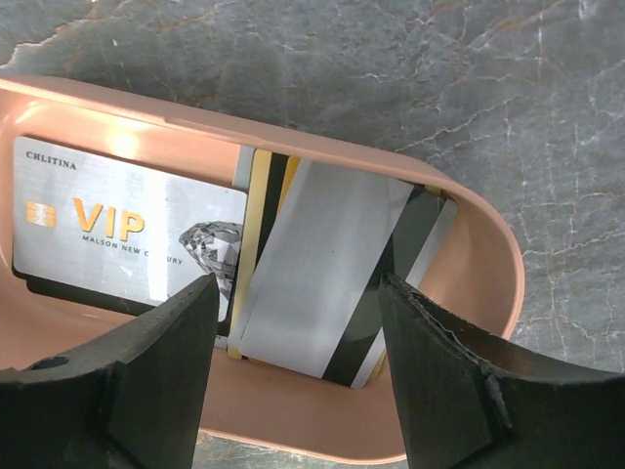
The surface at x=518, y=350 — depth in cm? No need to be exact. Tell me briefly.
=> Measured from the camera, the surface at x=518, y=350 is 9 centimetres away.
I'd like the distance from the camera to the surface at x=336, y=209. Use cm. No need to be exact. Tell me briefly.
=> Measured from the camera, the surface at x=336, y=209 is 15 centimetres away.
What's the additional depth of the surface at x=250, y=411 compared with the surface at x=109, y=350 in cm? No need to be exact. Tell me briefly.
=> In this image, the surface at x=250, y=411 is behind the surface at x=109, y=350 by roughly 7 centimetres.
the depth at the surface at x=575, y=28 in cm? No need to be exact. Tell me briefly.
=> The surface at x=575, y=28 appears at a camera distance of 14 centimetres.
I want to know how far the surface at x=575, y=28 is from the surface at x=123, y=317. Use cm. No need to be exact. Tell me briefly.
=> The distance separating the surface at x=575, y=28 and the surface at x=123, y=317 is roughly 19 centimetres.
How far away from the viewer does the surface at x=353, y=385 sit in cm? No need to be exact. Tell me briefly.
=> From the lens, the surface at x=353, y=385 is about 17 centimetres away.
